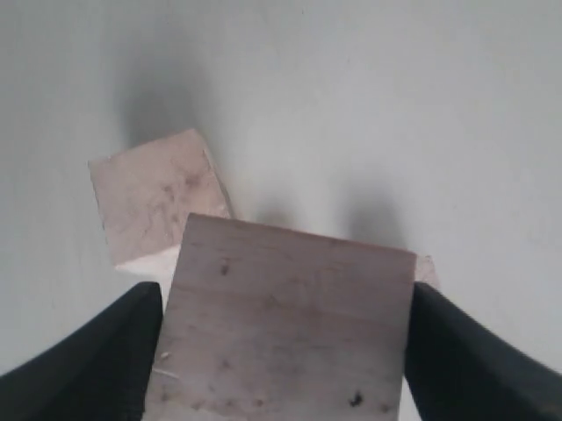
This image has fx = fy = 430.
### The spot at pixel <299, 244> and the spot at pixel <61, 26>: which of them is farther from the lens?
From the camera's viewpoint, the farther of the spot at pixel <299, 244> and the spot at pixel <61, 26> is the spot at pixel <61, 26>.

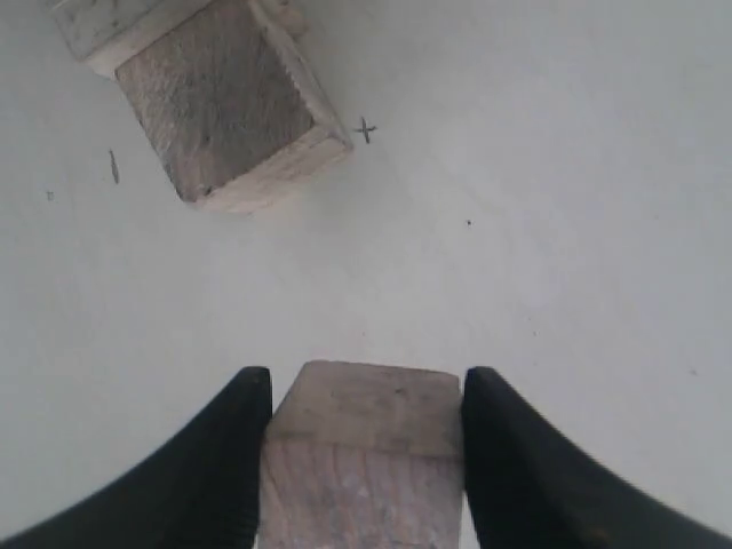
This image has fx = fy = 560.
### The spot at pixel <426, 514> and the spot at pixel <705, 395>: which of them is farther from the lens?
From the camera's viewpoint, the farther of the spot at pixel <426, 514> and the spot at pixel <705, 395> is the spot at pixel <705, 395>.

